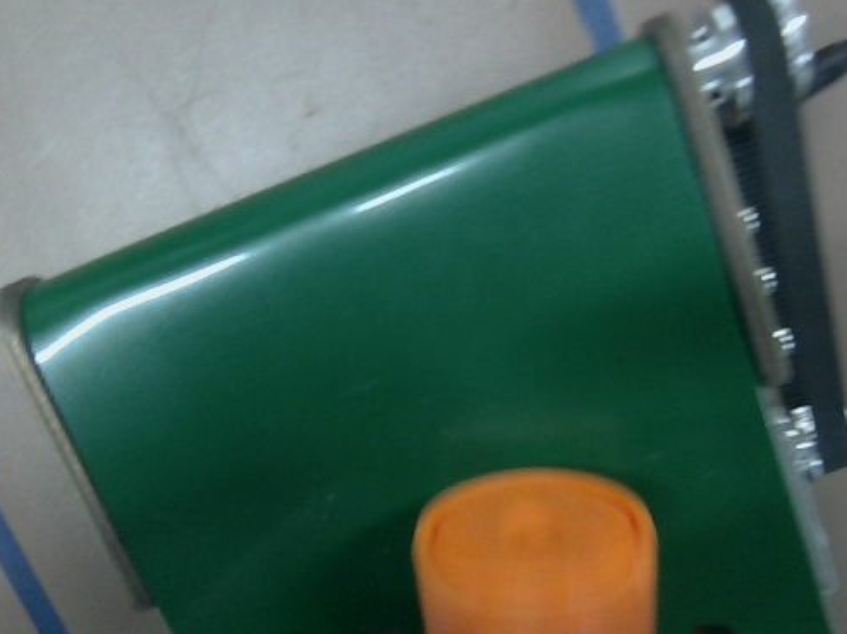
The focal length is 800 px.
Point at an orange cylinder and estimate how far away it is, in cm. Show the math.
Location: (535, 559)
Endpoints: (426, 630), (653, 630)
Apparent size = 653 - 426 = 227 px
Physical size ~ 4.4 cm
Depth = focal length * physical size / apparent size = 800 * 4.4 / 227 = 15.5 cm
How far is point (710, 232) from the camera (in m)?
0.17
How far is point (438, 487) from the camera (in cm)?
18.2
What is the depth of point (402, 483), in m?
0.18
